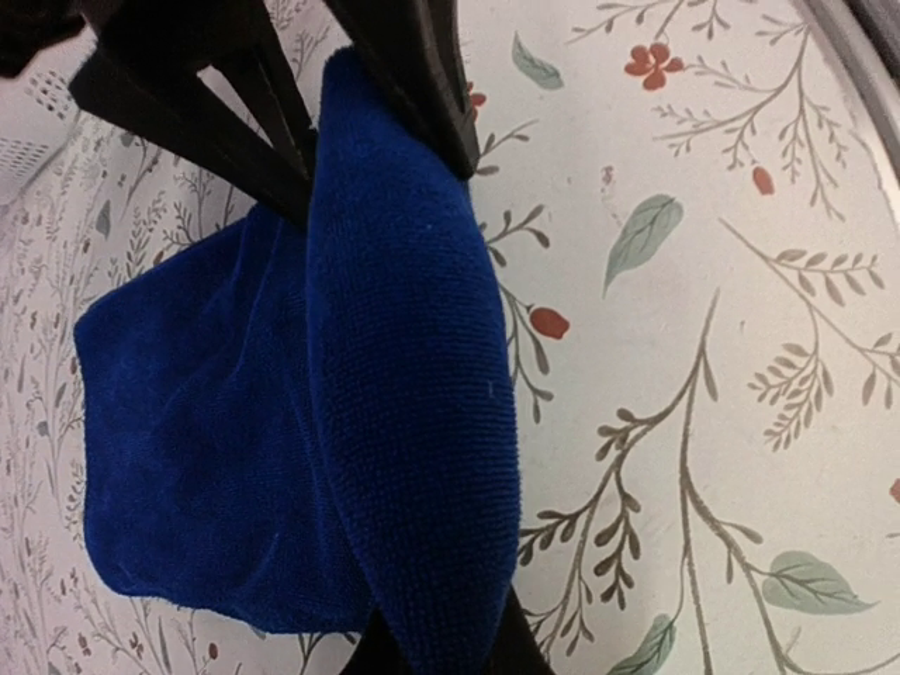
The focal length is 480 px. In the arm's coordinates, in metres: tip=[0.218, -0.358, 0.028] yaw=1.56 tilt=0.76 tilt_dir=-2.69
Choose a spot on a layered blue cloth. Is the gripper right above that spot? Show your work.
Layered blue cloth: pixel (307, 481)
Where the gripper would land: (483, 549)
Error right in the image ≈ -0.049 m
Error up in the image ≈ 0.015 m
Image right, in the arm's axes = (cos(yaw), sin(yaw)) = (cos(1.56), sin(1.56)) = (0.011, 1.000)
Image up, in the arm's axes = (-sin(yaw), cos(yaw)) = (-1.000, 0.011)
Move = error right × image right + error up × image up = -0.049 × (0.011, 1.000) + 0.015 × (-1.000, 0.011) = (-0.016, -0.049) m
New position = tip + move = (0.218, -0.358) + (-0.016, -0.049) = (0.202, -0.407) m
Length of the move = √((-0.016)² + (-0.049)²) = 0.052 m
Lined up (within 0.02 m)? 0.052 ≥ 0.02, so no
